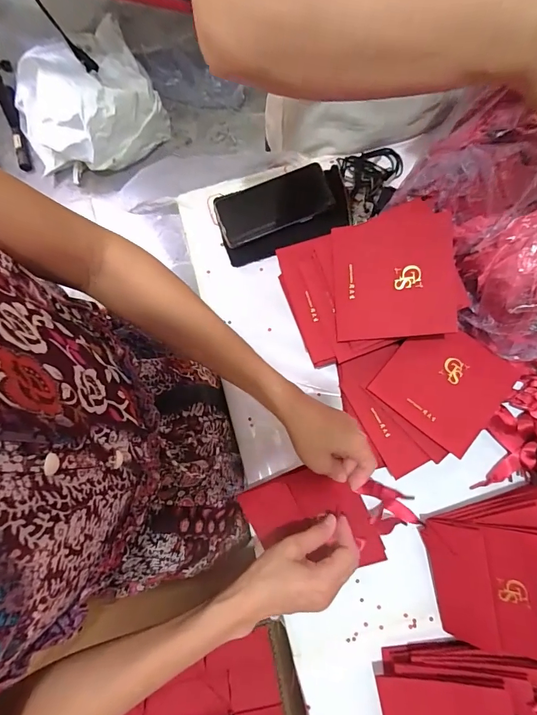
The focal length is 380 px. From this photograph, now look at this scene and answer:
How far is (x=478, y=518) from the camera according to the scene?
41.2 cm

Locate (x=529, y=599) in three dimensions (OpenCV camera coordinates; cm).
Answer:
(27.8, 25.7, 36.5)

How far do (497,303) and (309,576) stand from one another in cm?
36.1

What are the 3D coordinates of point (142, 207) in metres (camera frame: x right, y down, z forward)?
(-0.203, -0.246, 0.670)

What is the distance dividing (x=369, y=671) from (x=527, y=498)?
0.286 meters

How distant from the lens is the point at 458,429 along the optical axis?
43.8 centimetres

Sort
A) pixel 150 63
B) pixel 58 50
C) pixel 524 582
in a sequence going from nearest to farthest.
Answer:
pixel 524 582
pixel 58 50
pixel 150 63

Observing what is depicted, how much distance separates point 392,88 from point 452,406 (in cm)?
33.5

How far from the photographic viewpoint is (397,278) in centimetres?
44.5

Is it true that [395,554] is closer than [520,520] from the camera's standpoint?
No

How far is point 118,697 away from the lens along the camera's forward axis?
1.060 feet

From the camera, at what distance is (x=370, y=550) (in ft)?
1.425

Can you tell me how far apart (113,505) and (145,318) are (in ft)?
0.536

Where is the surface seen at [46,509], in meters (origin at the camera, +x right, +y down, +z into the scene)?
(-0.124, 0.088, 0.225)

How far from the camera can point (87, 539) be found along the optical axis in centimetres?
25.3

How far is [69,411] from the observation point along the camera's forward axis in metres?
0.245

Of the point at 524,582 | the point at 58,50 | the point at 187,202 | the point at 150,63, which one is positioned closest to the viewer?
the point at 524,582

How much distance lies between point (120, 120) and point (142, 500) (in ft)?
5.211

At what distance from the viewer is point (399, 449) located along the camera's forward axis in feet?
1.520

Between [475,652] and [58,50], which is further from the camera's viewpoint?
[58,50]

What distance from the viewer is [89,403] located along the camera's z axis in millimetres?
268

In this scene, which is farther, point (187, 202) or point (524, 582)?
point (187, 202)

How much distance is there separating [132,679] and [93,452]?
8.87 inches
